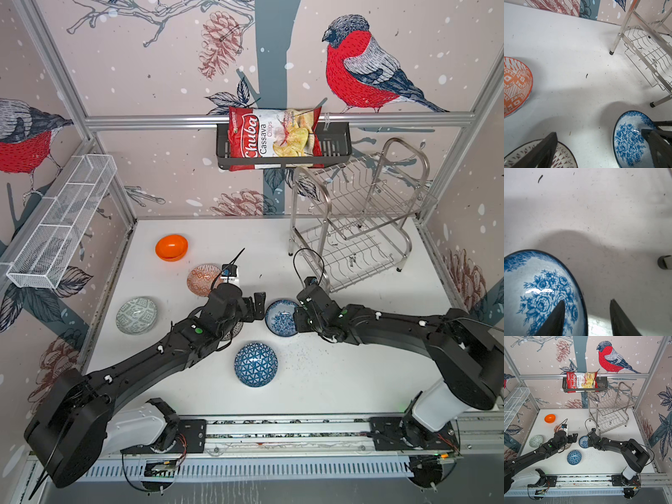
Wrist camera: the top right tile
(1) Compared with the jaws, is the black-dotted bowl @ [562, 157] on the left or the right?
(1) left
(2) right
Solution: 1
